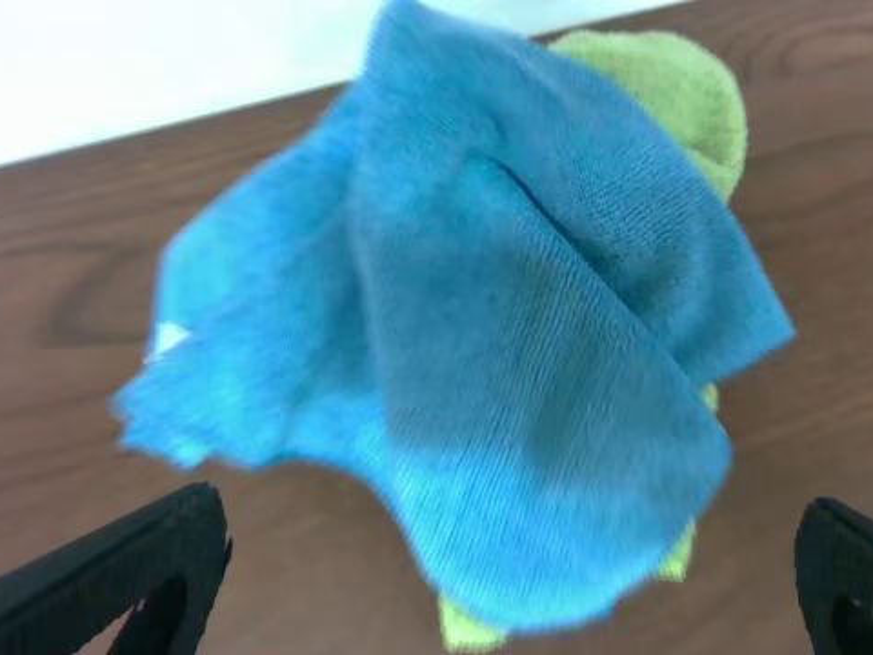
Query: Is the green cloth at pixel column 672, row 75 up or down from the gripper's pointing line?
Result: up
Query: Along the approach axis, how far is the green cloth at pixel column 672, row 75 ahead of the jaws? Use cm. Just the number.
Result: 18.4
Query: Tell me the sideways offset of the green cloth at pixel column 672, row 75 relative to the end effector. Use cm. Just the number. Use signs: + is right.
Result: 6.5
